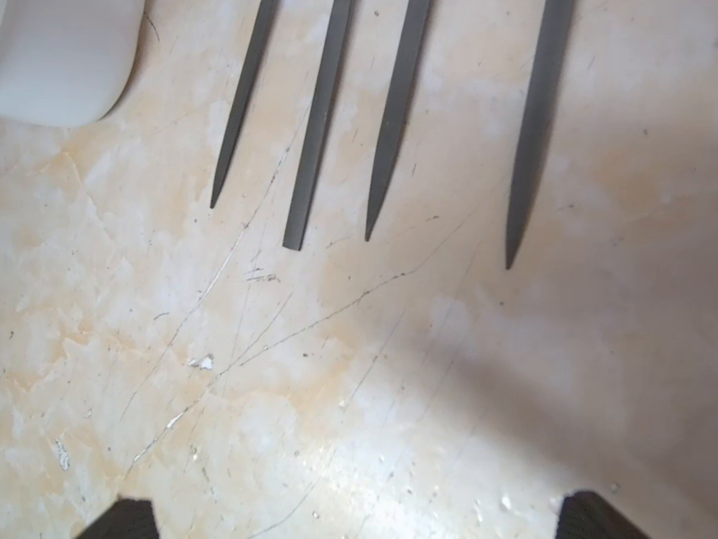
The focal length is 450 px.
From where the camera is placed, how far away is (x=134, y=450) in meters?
0.21

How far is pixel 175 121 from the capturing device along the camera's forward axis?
20.9cm

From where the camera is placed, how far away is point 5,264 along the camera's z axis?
28.0 centimetres

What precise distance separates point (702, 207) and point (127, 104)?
241 millimetres

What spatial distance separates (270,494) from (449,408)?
78 millimetres

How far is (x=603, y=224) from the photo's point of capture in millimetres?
123

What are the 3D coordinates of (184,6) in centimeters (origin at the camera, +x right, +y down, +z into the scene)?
(-8.2, -11.5, 21.2)

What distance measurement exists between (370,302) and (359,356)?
0.02 m

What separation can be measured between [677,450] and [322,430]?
0.339 feet

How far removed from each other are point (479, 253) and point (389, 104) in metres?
0.06

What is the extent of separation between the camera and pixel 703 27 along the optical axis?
0.12 metres

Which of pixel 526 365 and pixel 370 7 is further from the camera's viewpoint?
pixel 370 7

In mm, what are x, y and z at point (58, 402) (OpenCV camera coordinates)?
(-163, 67, 241)

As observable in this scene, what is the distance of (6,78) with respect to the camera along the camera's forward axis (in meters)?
0.18

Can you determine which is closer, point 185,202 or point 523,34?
point 523,34

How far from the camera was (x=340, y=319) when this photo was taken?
16.0cm

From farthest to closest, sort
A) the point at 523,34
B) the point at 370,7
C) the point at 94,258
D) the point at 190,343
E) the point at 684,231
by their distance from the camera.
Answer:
the point at 94,258
the point at 190,343
the point at 370,7
the point at 523,34
the point at 684,231

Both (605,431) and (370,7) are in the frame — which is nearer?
(605,431)

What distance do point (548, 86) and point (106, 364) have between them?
0.22m

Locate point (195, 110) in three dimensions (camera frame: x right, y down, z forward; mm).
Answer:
(-74, -67, 203)

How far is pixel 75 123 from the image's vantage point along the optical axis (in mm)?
222

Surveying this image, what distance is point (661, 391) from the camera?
11.4 centimetres

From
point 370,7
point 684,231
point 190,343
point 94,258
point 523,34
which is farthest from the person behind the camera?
point 94,258
